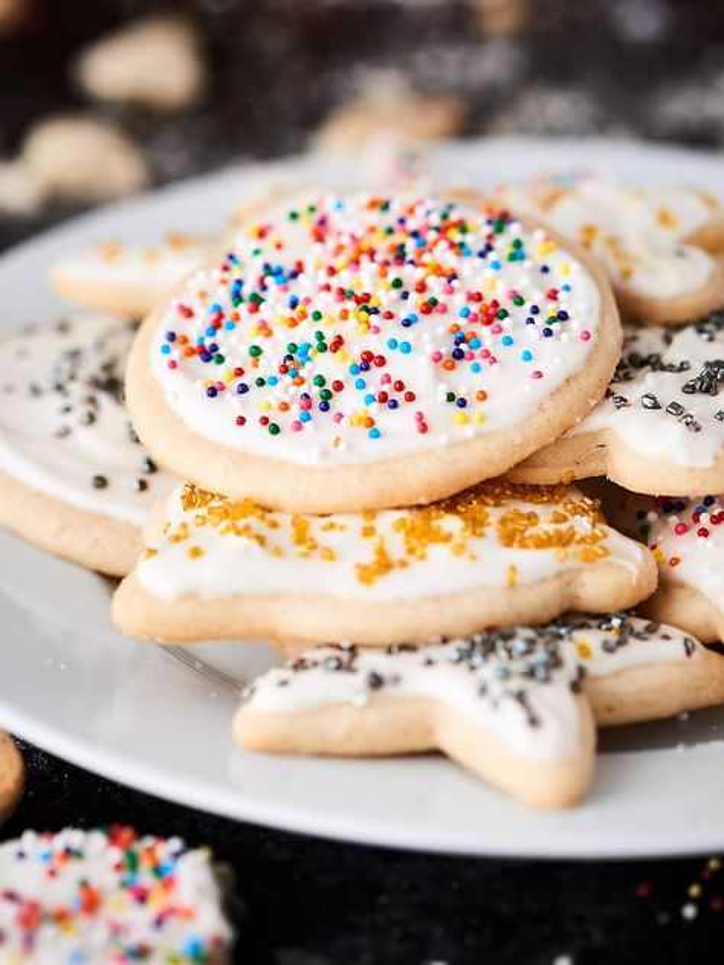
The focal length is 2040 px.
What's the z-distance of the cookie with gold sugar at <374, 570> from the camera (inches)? 10.6 inches.
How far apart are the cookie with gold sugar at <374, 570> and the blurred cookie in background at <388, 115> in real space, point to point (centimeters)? 26.4 centimeters.
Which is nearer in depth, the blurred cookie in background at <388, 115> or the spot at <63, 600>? The spot at <63, 600>.
